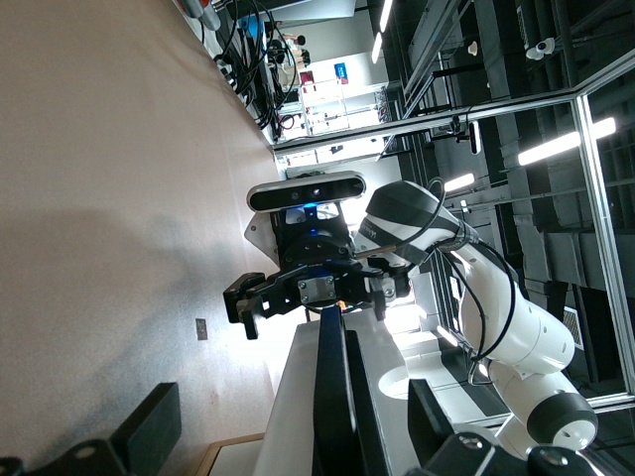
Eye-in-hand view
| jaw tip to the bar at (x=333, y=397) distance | 1.9 cm |
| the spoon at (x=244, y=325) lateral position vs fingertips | not in view |
